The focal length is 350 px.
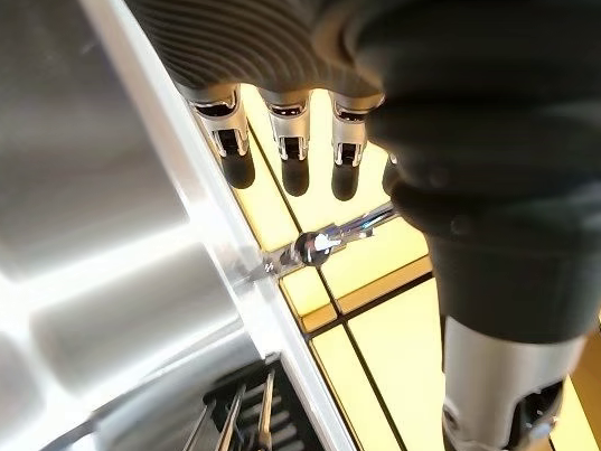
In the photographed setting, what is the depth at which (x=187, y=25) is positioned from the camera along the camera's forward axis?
3.34 inches

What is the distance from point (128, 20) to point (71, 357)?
347mm

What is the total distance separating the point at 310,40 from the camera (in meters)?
0.079

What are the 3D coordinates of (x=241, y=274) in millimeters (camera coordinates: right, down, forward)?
(-66, 56, 391)

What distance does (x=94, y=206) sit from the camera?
379 mm

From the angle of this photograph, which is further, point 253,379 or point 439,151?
point 253,379

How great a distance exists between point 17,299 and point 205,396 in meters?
0.202

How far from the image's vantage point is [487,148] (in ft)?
0.172

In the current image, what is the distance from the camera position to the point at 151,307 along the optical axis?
1.226 ft

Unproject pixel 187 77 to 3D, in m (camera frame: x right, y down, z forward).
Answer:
(-0.032, -0.041, 0.106)

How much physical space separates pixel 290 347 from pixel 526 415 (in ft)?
1.113

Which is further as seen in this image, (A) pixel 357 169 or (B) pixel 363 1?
(A) pixel 357 169

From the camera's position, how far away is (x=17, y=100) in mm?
383

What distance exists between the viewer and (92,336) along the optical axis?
360 mm

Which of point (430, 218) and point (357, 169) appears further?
point (357, 169)

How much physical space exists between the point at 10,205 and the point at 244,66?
383 millimetres

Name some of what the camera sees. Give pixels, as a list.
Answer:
- chrome tap (320,242)

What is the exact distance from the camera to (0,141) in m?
0.375
